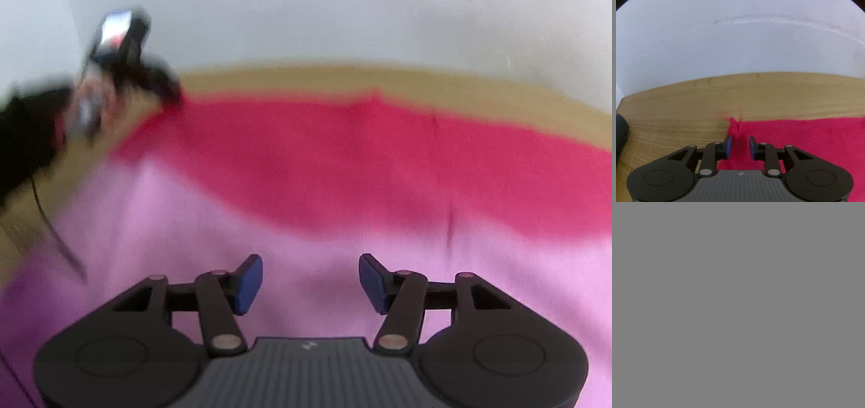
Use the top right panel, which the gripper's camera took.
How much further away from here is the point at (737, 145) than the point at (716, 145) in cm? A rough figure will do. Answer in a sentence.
The depth offset of the point at (737, 145) relative to the point at (716, 145) is 8 centimeters.
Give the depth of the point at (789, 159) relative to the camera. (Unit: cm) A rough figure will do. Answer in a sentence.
The distance from the camera to the point at (789, 159) comes out to 8 centimeters.
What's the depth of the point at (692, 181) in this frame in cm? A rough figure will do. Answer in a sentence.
Along the camera's viewing axis, the point at (692, 181) is 5 centimeters out.
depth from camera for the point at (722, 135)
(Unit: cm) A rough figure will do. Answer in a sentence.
Seen from the camera, the point at (722, 135) lies at a depth of 20 centimeters.
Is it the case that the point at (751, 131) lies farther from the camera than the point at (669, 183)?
yep
